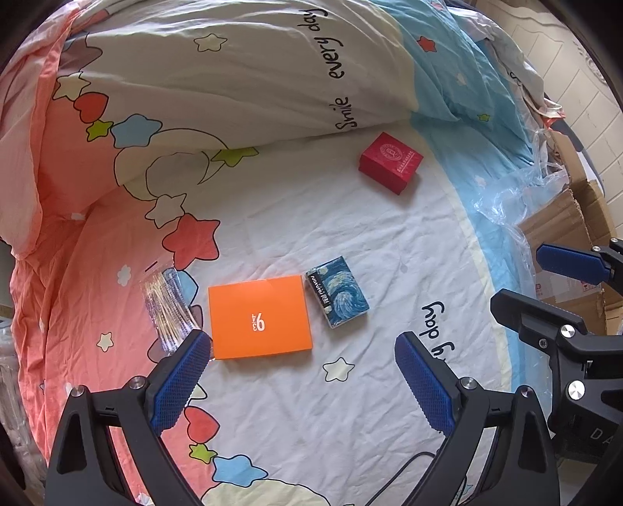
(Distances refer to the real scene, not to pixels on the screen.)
What's the as-the-crow-flies distance from pixel (287, 314) to pixel (359, 421)?
Answer:
14.6 cm
Estimate the distance from the camera to pixel (287, 314).
Answer:
23.1 cm
When you look at this photo, can you tell me which of the two, pixel (356, 457) or pixel (472, 141), is positioned farther away from the camera that took it?
Answer:
Pixel (472, 141)
Straight-line distance, pixel (361, 251) to pixel (356, 457)?
Answer:
24.5 cm
